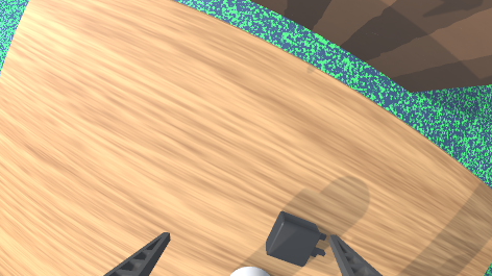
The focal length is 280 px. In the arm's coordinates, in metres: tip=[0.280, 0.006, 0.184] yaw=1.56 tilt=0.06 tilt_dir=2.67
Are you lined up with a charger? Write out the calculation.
Charger: pixel (294, 240)
Going straight down, the gripper lands at: (253, 182)
Gap right in the picture ≈ 0.041 m
Gap up in the picture ≈ -0.050 m
Picture right, in the arm's axes = (cos(yaw), sin(yaw)) = (cos(1.56), sin(1.56)) = (0.011, 1.000)
Picture up, in the arm's axes = (-sin(yaw), cos(yaw)) = (-1.000, 0.011)
Move = gap right × picture right + gap up × picture up = 0.041 × (0.011, 1.000) + (-0.050) × (-1.000, 0.011) = (0.050, 0.040) m
Target = tip + move = (0.280, 0.006) + (0.050, 0.040) = (0.330, 0.046) m
Length of the move = √(0.050² + 0.040²) = 0.064 m
Lined up (within 0.02 m)? 0.064 ≥ 0.02, so no
